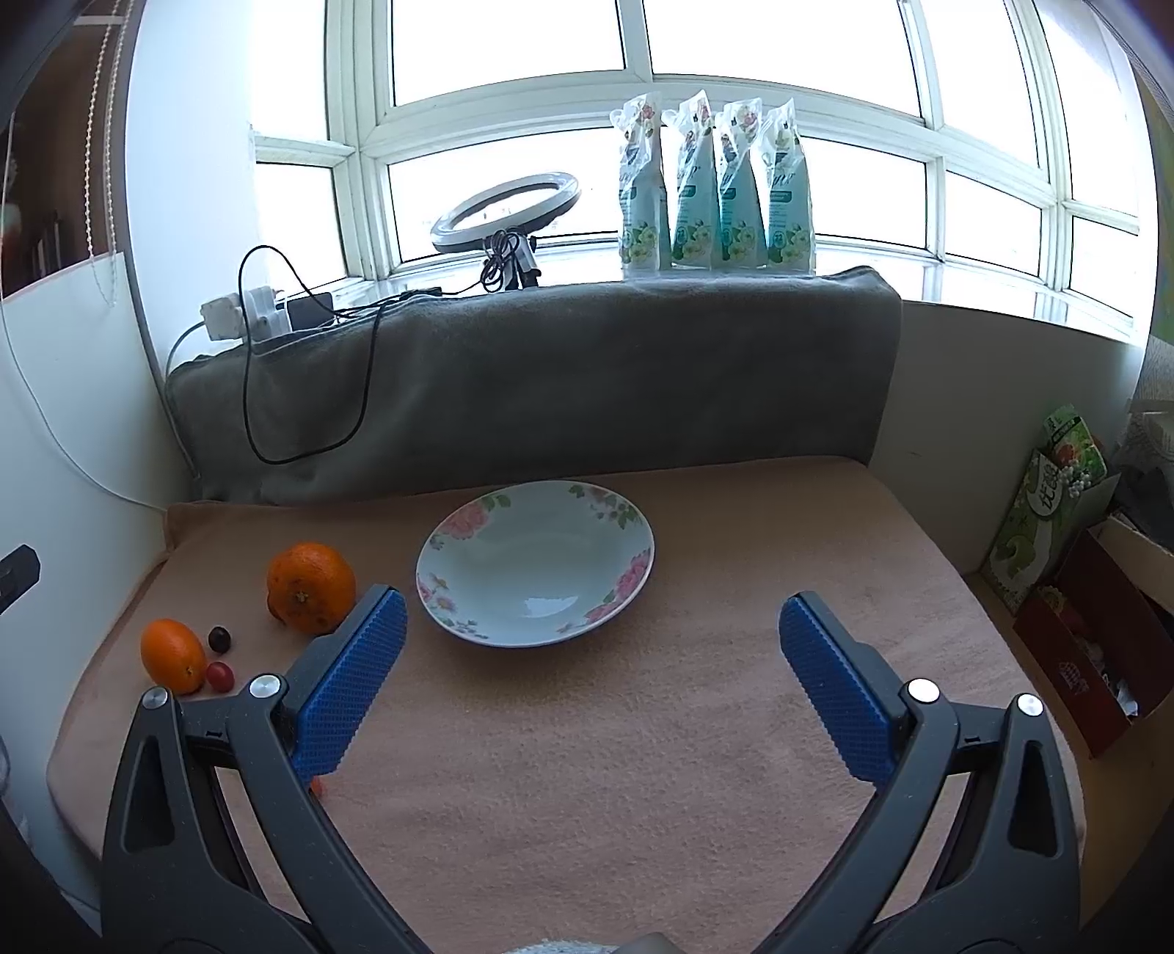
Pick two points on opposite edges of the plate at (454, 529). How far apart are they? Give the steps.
Physical span ≈ 17.8 cm
Edges: (415, 584), (655, 544)
Span in the image = √((655 - 415)² + (584 - 544)²) = 243 px
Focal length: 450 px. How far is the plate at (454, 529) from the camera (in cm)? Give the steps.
Depth = focal length × physical span / span in the image = 450 × 17.8 / 243 = 33.0 cm
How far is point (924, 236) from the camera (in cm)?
96.3
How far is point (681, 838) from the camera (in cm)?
16.0
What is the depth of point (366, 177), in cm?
86.9
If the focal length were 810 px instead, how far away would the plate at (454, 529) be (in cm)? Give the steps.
Depth = focal length × physical span / span in the image = 810 × 17.8 / 243 = 59.3 cm
